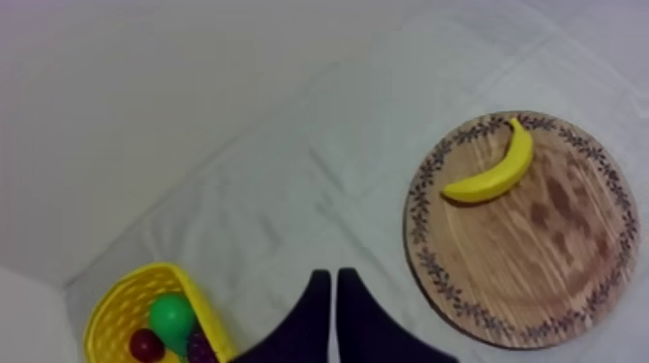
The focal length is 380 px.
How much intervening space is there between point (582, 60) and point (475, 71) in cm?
19.3

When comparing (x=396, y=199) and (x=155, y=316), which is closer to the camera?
(x=155, y=316)

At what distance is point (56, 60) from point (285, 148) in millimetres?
369

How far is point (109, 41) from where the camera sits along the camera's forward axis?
382mm

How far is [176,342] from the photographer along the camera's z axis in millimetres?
398

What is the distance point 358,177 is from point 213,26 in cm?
28.8

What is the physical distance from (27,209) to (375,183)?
526 mm

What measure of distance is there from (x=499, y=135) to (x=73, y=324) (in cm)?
74.8

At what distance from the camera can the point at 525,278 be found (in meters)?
0.38

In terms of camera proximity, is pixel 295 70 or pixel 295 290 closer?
pixel 295 290

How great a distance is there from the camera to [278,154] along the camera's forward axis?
587 millimetres

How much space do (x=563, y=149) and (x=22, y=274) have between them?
0.86 meters

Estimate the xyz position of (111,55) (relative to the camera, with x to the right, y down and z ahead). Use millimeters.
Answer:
(-267, -163, 394)

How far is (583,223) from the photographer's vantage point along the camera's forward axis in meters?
0.38

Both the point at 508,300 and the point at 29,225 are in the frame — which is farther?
the point at 29,225

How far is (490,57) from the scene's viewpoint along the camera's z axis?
535 millimetres

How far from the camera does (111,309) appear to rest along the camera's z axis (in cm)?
39.6

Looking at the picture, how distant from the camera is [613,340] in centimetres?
31.0

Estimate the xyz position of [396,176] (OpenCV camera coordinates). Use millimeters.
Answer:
(98, -12, 504)

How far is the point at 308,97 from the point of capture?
59.0cm

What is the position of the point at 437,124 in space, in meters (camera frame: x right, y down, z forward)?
(0.162, -0.087, 0.516)
